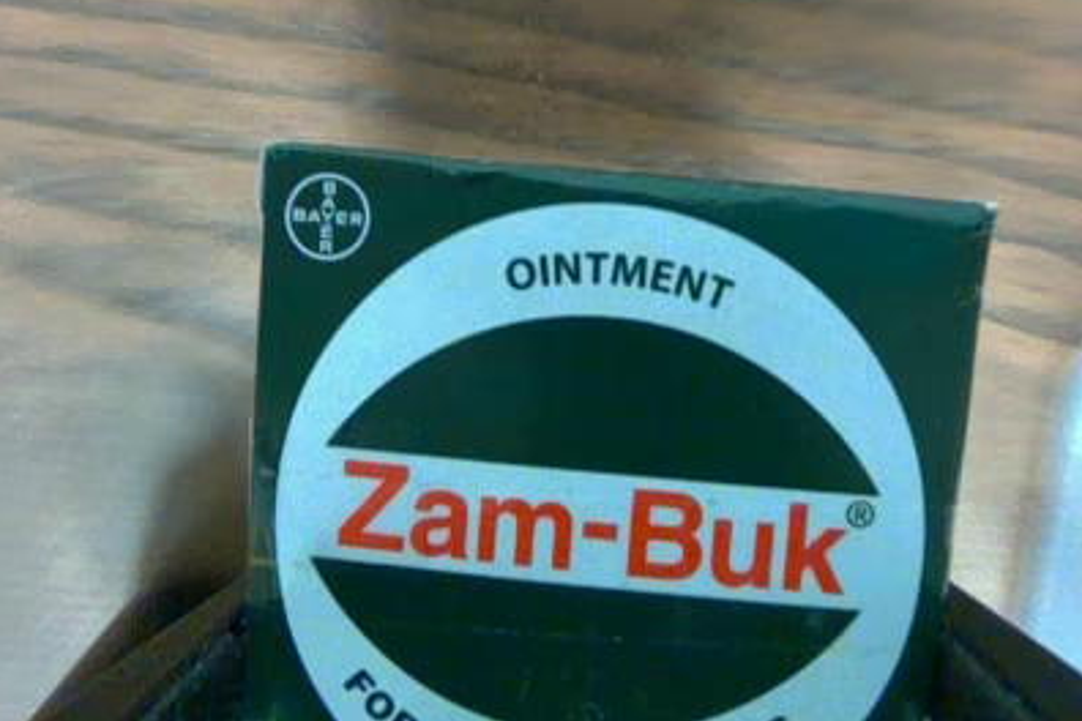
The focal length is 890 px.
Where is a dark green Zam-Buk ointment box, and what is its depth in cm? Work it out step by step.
Position in the image: (618, 375)
Edge pixels: (256, 466), (955, 490)
Size in pixels = sqrt((955 - 256)^2 + (490 - 466)^2) = 699 px
Actual size: about 5.9 cm
Depth = focal length * actual size / size in pixels = 890 * 5.9 / 699 = 7.5 cm
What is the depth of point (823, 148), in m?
0.168
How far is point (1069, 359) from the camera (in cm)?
17.7
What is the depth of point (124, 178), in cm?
16.6
